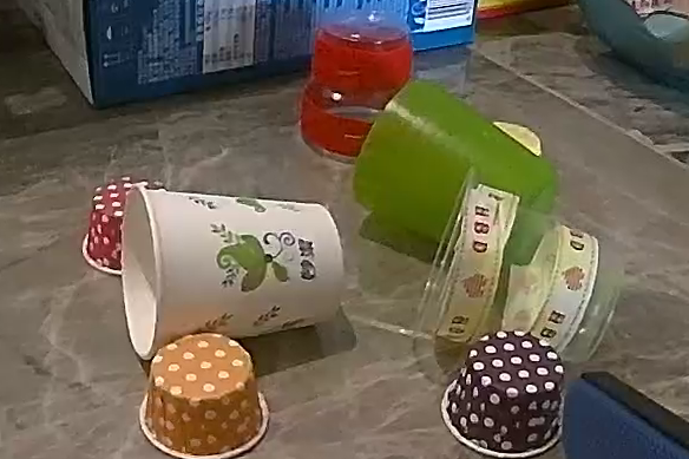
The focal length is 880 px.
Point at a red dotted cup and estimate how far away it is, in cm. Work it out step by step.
Location: (110, 224)
Endpoints: (92, 265), (132, 179)
Size in pixels = sqrt((132 - 92)**2 + (265 - 179)**2) = 95 px
Physical size ~ 4.6 cm
Depth = focal length * physical size / size in pixels = 880 * 4.6 / 95 = 42.6 cm
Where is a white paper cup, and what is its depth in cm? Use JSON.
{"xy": [237, 269], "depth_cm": 33.7}
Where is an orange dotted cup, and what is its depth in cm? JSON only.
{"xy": [204, 395], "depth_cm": 30.6}
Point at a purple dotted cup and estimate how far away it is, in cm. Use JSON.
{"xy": [509, 393], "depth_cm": 30.9}
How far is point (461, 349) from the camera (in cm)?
37.1
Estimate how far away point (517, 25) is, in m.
0.719
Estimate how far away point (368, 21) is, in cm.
50.8
